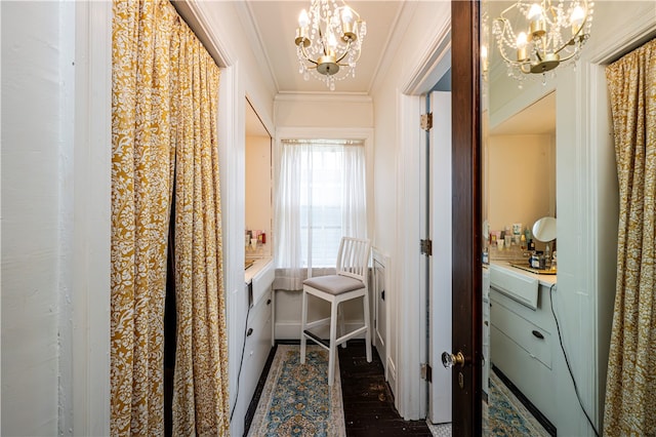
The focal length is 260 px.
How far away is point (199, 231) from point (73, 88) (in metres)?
0.70

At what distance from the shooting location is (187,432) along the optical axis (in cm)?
102

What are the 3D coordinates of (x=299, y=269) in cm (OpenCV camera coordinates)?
(-30, 54, 275)

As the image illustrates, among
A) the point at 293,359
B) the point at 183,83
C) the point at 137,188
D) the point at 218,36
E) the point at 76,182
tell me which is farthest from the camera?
the point at 293,359

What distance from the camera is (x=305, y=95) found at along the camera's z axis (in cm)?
270

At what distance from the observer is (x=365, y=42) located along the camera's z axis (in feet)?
6.28

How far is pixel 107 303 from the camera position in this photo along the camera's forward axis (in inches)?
21.9

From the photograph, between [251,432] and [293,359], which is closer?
[251,432]

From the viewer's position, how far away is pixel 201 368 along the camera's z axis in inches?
41.8

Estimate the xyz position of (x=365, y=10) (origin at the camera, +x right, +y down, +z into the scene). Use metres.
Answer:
(0.23, -1.29, 1.61)

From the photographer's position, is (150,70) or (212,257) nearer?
(150,70)

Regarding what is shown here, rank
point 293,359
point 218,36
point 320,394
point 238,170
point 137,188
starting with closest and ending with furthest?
point 137,188, point 218,36, point 238,170, point 320,394, point 293,359

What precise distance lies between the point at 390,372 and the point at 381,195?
1.47m

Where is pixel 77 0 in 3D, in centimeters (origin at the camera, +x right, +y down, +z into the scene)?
(-46, -40, 47)

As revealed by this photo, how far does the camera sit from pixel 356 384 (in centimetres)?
206

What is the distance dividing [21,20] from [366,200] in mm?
2599

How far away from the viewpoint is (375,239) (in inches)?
106

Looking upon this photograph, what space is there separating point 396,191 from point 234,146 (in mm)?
1116

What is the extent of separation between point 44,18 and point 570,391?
124cm

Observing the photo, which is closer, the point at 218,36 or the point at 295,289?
the point at 218,36

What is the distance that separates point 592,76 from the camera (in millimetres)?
533

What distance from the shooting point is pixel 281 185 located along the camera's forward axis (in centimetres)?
276

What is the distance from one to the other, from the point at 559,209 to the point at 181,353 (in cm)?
131
